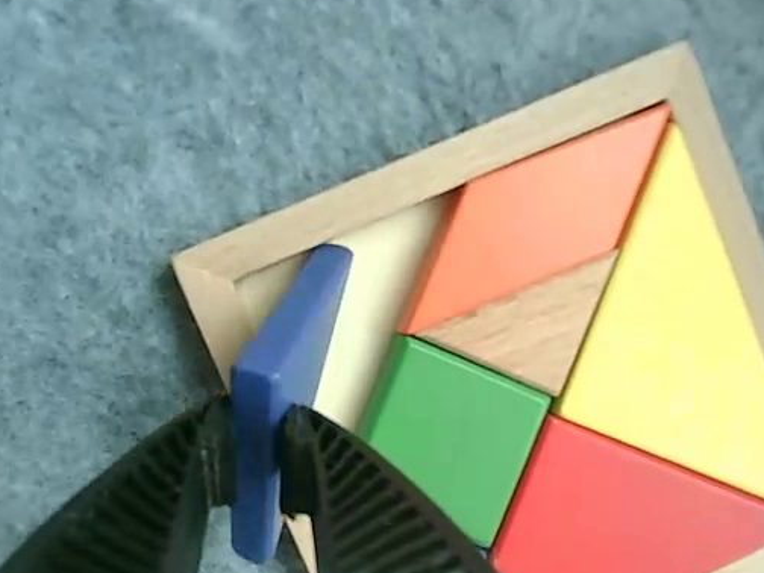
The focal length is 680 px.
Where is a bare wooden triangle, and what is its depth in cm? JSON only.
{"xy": [532, 329], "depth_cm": 14.6}
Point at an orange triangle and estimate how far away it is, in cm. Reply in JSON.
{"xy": [540, 219], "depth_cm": 14.6}
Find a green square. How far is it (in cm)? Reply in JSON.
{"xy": [449, 420], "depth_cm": 14.4}
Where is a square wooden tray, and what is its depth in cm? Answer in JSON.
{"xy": [403, 184], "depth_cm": 14.3}
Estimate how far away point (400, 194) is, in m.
0.143
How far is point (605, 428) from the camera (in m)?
0.148
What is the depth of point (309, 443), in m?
0.111
